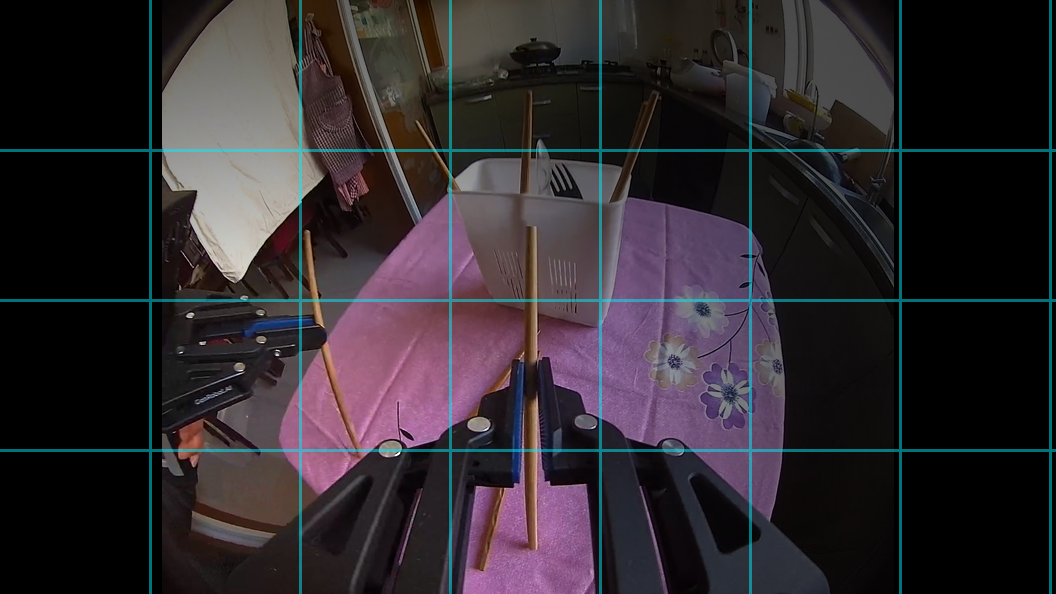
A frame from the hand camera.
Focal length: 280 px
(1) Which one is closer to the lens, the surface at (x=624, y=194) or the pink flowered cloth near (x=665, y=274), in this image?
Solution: the surface at (x=624, y=194)
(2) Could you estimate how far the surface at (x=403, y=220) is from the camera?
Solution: roughly 1.35 m
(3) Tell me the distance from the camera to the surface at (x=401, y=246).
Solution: roughly 0.45 m
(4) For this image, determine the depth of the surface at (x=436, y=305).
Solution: roughly 0.35 m
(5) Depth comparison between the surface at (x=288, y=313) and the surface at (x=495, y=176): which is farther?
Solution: the surface at (x=288, y=313)
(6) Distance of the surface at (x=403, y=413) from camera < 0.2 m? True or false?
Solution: false
